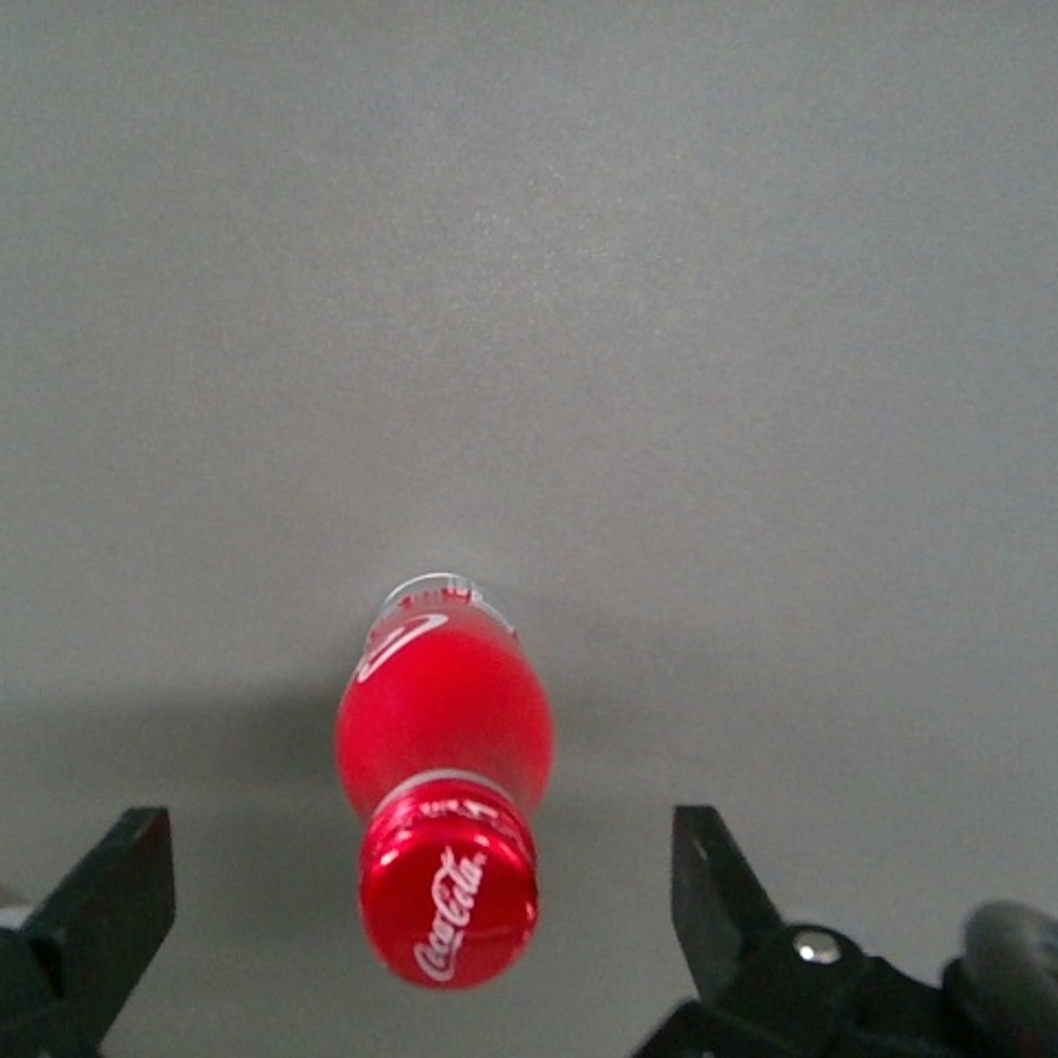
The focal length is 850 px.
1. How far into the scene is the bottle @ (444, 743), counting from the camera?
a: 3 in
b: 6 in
b
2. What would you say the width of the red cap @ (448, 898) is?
1 in
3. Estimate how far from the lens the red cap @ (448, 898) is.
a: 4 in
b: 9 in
a
